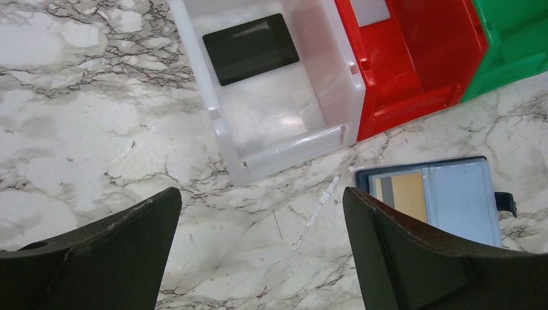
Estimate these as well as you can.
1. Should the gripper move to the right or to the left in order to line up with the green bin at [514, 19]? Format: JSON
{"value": "right"}
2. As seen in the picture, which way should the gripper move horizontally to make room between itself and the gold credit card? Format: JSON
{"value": "left"}
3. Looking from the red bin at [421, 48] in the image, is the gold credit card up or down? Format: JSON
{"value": "down"}
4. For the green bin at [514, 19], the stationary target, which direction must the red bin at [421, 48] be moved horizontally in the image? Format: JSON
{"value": "right"}
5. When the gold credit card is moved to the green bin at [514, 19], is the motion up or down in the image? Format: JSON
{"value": "up"}
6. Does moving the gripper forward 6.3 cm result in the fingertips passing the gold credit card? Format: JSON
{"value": false}
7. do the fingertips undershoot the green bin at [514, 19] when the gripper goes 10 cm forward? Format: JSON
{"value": true}
